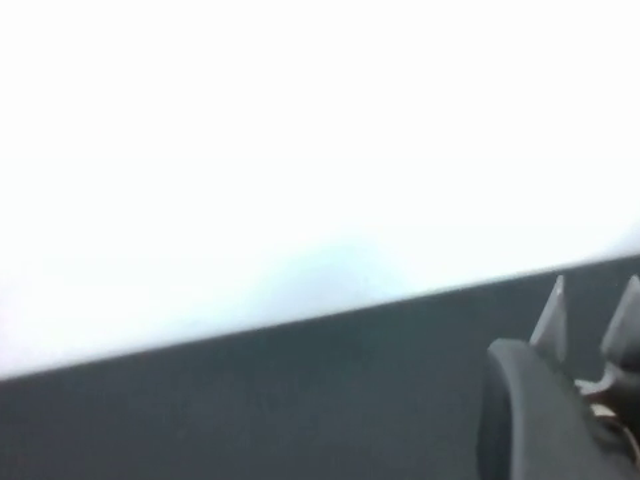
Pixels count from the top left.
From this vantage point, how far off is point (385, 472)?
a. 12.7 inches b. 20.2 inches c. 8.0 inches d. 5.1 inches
a. 12.7 inches
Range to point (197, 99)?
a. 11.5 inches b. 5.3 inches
a. 11.5 inches
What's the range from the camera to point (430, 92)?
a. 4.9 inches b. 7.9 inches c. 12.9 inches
c. 12.9 inches
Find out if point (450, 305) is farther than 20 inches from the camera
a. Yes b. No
b. No
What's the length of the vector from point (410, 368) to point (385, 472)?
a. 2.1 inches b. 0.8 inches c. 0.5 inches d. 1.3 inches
a. 2.1 inches
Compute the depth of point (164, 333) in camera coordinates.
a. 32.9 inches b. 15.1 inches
b. 15.1 inches
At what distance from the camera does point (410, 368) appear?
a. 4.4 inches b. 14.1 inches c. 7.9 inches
b. 14.1 inches
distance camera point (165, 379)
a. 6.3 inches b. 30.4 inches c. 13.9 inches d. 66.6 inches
c. 13.9 inches
